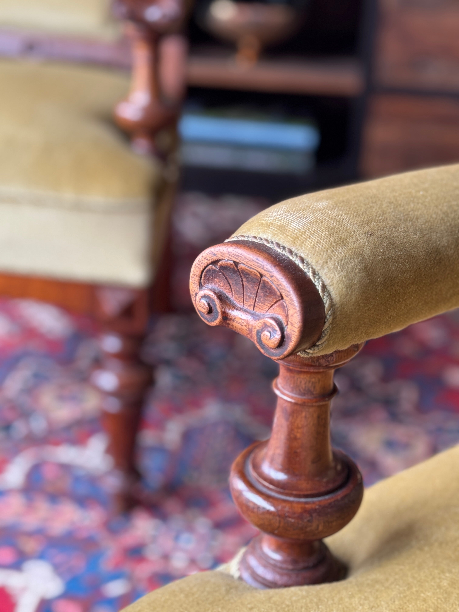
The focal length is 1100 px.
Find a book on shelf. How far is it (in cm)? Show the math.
Position in the image: (248, 142)
Opposite edges: (181, 138), (317, 147)
Size in pixels = sqrt((317 - 181)^2 + (147 - 138)^2) = 136 px
Physical size: about 23.6 cm
Depth = focal length * physical size / size in pixels = 1100 * 23.6 / 136 = 190.9 cm
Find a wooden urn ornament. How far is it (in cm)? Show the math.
Position in the image: (300, 426)
Opposite edges: (254, 242), (310, 582)
Size in pixels = sqrt((310 - 254)^2 + (582 - 242)^2) = 345 px
Physical size: about 24.1 cm
Depth = focal length * physical size / size in pixels = 1100 * 24.1 / 345 = 76.8 cm
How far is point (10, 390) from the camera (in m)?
1.365
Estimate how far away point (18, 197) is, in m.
1.050
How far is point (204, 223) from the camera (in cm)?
191.1
